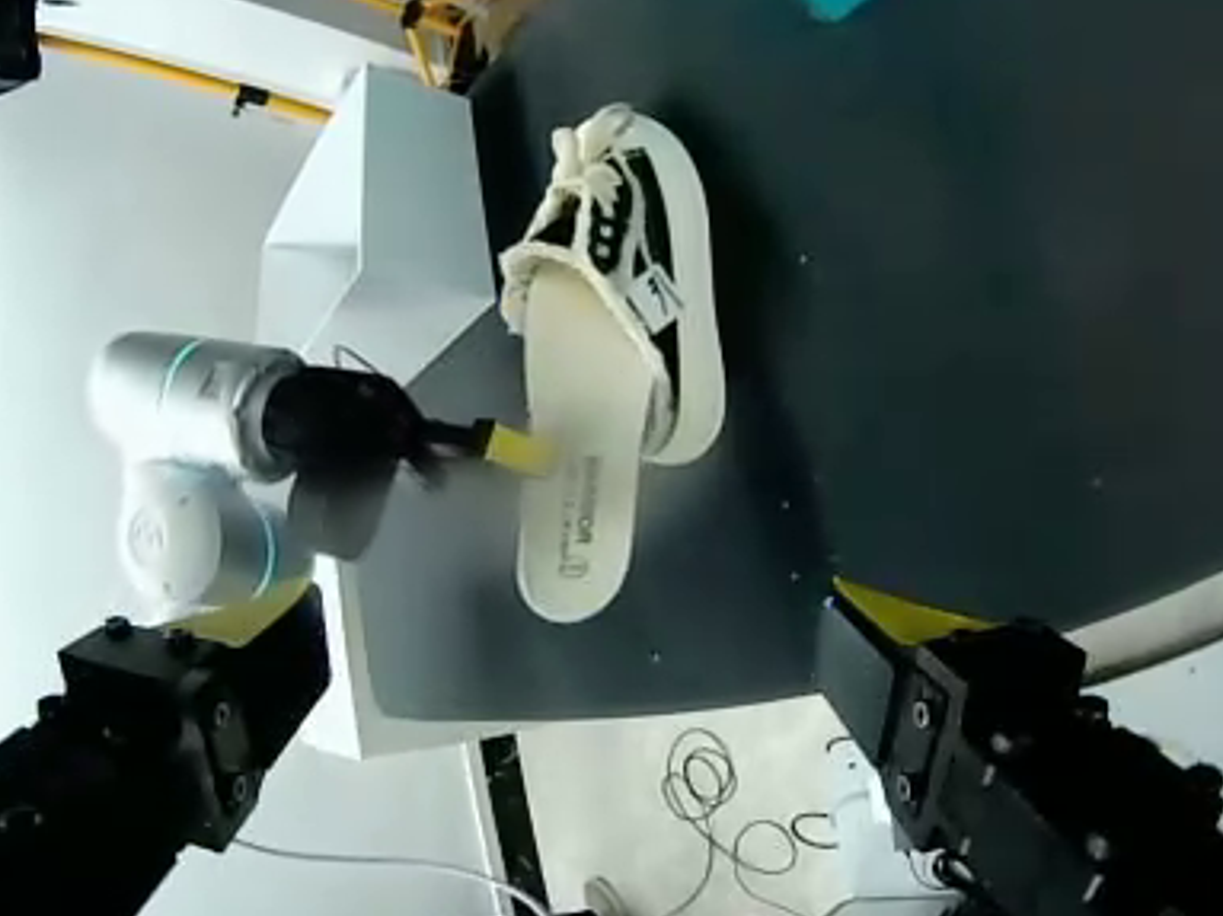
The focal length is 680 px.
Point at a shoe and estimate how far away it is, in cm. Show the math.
Pixel: (633, 256)
Edges: (525, 363), (723, 363)
Apparent span = 723 - 525 = 198 px
True span ≈ 12.2 cm
Distance = focal length × true span / apparent span = 680 × 12.2 / 198 = 41.9 cm
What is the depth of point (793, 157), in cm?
39.8
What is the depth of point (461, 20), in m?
2.233
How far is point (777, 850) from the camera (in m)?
1.026
